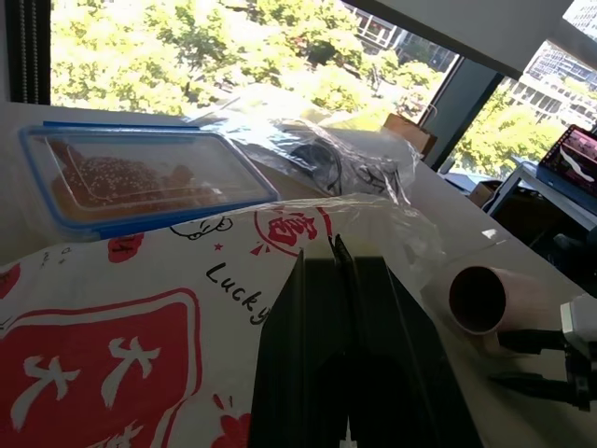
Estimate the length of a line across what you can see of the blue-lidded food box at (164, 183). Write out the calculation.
Actual span: about 21.0 cm
Edges: (34, 183), (269, 183)
Span in pixels = 269 - 34 = 235 px
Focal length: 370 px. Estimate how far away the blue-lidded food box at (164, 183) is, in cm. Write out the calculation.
Depth = focal length * actual span / span in pixels = 370 * 21.0 / 235 = 33.1 cm
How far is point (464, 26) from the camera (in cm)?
85.7
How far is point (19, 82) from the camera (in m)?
0.712
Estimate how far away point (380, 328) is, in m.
0.063
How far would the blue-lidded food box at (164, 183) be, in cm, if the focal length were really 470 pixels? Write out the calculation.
Depth = focal length * actual span / span in pixels = 470 * 21.0 / 235 = 42.0 cm
